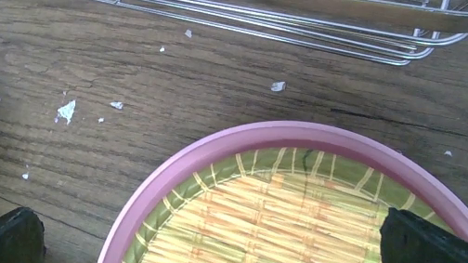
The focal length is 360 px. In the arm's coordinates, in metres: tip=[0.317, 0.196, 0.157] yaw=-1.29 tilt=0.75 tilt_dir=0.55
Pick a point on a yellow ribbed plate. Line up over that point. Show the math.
Yellow ribbed plate: pixel (282, 250)
Spot straight below the gripper: (257, 218)
Offset right in the picture: about 0.012 m
Offset up in the picture: about -0.016 m
Picture right, in the arm's axes = (cos(yaw), sin(yaw)) = (cos(-1.29), sin(-1.29)) = (0.277, -0.961)
Picture up, in the arm's axes = (-sin(yaw), cos(yaw)) = (0.961, 0.277)
Move = offset right * picture right + offset up * picture up = 0.012 * (0.277, -0.961) + (-0.016) * (0.961, 0.277) = (-0.012, -0.016) m
New position = tip + move = (0.317, 0.196) + (-0.012, -0.016) = (0.305, 0.180) m
Distance to move = sqrt((-0.012)^2 + (-0.016)^2) = 0.02000 m
Lined up already (within 0.02 m)? 0.02000 >= 0.02, so no
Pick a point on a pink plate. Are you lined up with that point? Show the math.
Pink plate: pixel (282, 133)
Spot straight below the gripper: (257, 218)
Offset right in the picture: about 0.015 m
Offset up in the picture: about 0.042 m
Picture right, in the arm's axes = (cos(yaw), sin(yaw)) = (cos(-1.29), sin(-1.29)) = (0.277, -0.961)
Picture up, in the arm's axes = (-sin(yaw), cos(yaw)) = (0.961, 0.277)
Move = offset right * picture right + offset up * picture up = 0.015 * (0.277, -0.961) + 0.042 * (0.961, 0.277) = (0.045, -0.003) m
New position = tip + move = (0.317, 0.196) + (0.045, -0.003) = (0.362, 0.193) m
Distance to move = sqrt(0.045^2 + (-0.003)^2) = 0.045 m
Lined up (within 0.02 m)? 0.045 >= 0.02, so no
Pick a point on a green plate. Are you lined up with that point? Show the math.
Green plate: pixel (160, 216)
Spot straight below the gripper: (257, 218)
Offset right in the picture: about -0.050 m
Offset up in the picture: about 0.000 m
Picture right, in the arm's axes = (cos(yaw), sin(yaw)) = (cos(-1.29), sin(-1.29)) = (0.277, -0.961)
Picture up, in the arm's axes = (-sin(yaw), cos(yaw)) = (0.961, 0.277)
Move = offset right * picture right + offset up * picture up = -0.050 * (0.277, -0.961) + 0.000 * (0.961, 0.277) = (-0.014, 0.048) m
New position = tip + move = (0.317, 0.196) + (-0.014, 0.048) = (0.303, 0.244) m
Distance to move = sqrt((-0.014)^2 + 0.048^2) = 0.050 m
Lined up (within 0.02 m)? 0.050 >= 0.02, so no
